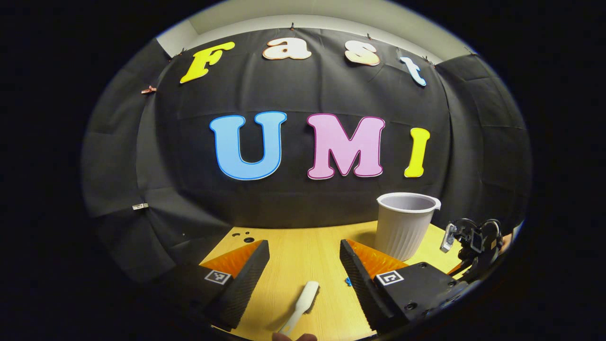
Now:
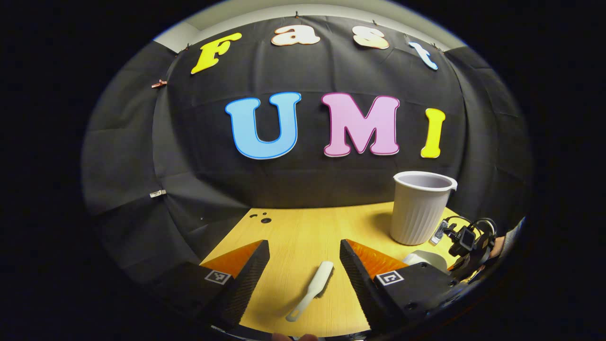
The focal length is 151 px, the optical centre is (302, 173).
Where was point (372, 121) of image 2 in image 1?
[357, 143]
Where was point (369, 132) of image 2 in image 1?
[353, 155]
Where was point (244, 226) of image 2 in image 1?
[227, 244]
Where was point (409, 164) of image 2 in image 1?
[393, 184]
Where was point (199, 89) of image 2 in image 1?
[186, 100]
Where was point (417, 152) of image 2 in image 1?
[400, 173]
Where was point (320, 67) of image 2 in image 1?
[308, 86]
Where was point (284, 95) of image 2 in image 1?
[269, 114]
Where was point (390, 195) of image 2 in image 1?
[374, 216]
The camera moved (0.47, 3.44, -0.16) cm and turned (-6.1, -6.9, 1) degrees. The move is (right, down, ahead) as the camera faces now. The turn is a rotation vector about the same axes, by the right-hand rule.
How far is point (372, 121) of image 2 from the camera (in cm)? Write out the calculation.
In image 1: (357, 143)
Lens distortion: too large to triangulate
Depth by eye ≈ 53.0 cm
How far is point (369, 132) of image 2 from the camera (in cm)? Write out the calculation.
In image 1: (353, 155)
Lens distortion: too large to triangulate
Depth by eye ≈ 55.1 cm
